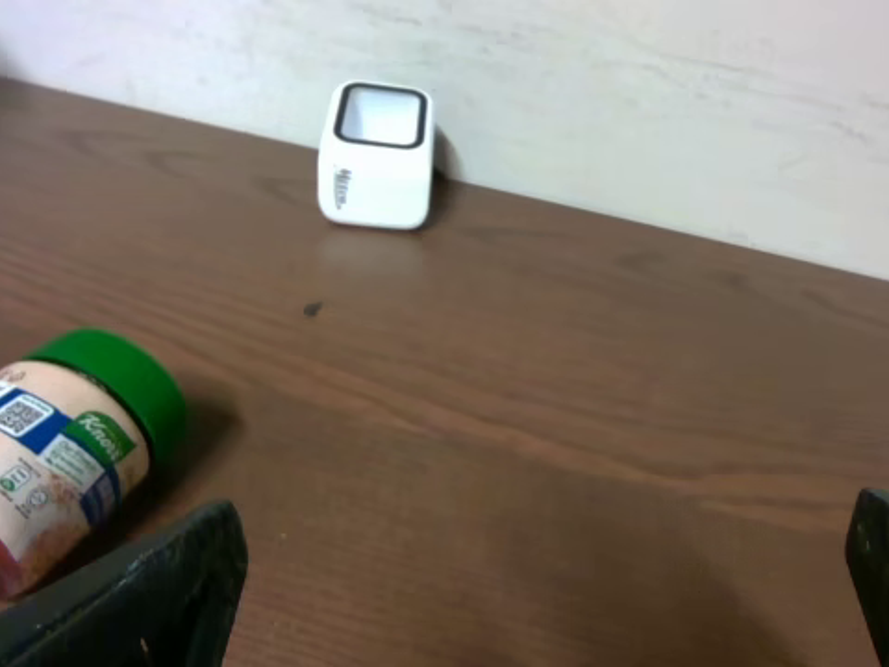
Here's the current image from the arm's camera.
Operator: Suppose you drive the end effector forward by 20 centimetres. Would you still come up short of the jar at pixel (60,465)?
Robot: no
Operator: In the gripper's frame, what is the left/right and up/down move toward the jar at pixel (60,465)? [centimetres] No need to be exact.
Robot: left: 16 centimetres, down: 6 centimetres
